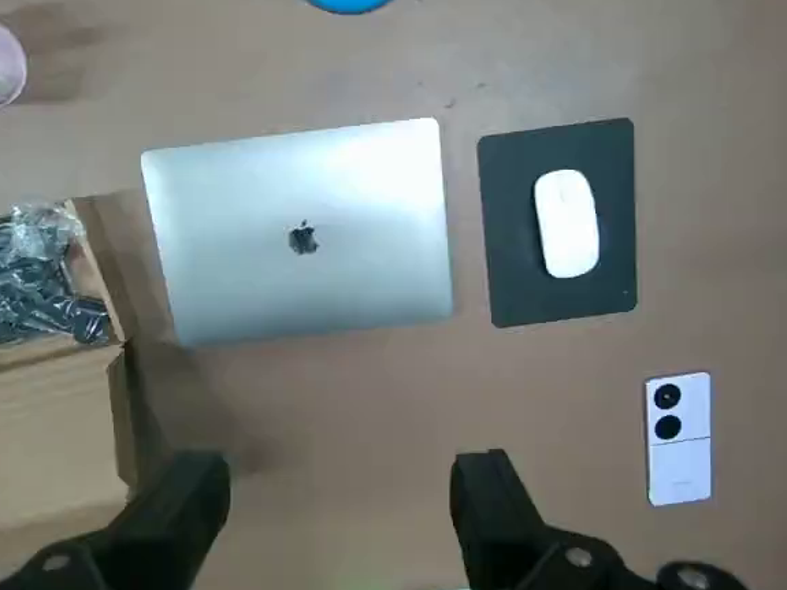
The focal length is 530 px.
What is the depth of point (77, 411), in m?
0.528
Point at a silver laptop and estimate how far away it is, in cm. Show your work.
Pixel: (299, 232)
Edges: (159, 250), (445, 218)
Span in the image = sqrt((445 - 159)^2 + (250 - 218)^2) = 288 px
Actual span ≈ 30.5 cm
Depth = focal length * actual span / span in the image = 530 * 30.5 / 288 = 56.1 cm
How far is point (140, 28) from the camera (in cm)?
51.5
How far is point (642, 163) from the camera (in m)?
0.551
